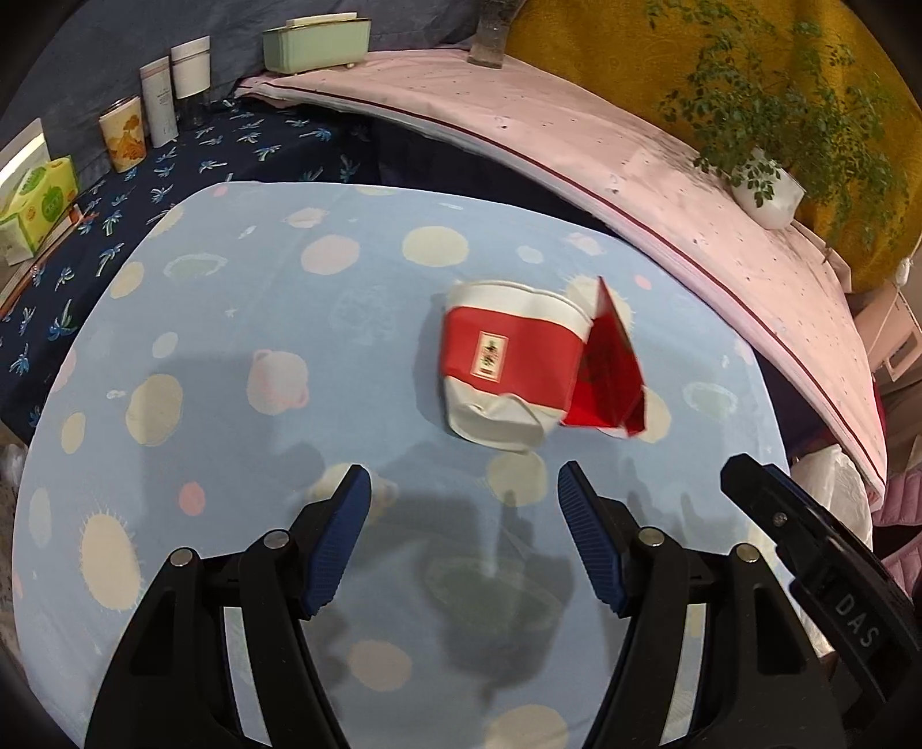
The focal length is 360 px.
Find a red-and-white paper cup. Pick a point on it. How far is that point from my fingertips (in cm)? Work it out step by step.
Where the fingertips would meet: at (461, 466), depth ≈ 13.1 cm
Red-and-white paper cup: at (513, 341), depth ≈ 19.2 cm
Ahead = object depth - fingertip depth = 19.2 - 13.1 = 6.1 cm
Right of the fingertips ≈ 2.8 cm
Down from the fingertips ≈ -5.2 cm
Straight-line distance = sqrt(ahead^2 + right^2 + down^2) = sqrt(6.1^2 + 2.8^2 + (-5.2)^2) = 8.5 cm
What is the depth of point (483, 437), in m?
0.18
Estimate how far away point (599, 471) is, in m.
0.19
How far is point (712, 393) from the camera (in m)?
0.24
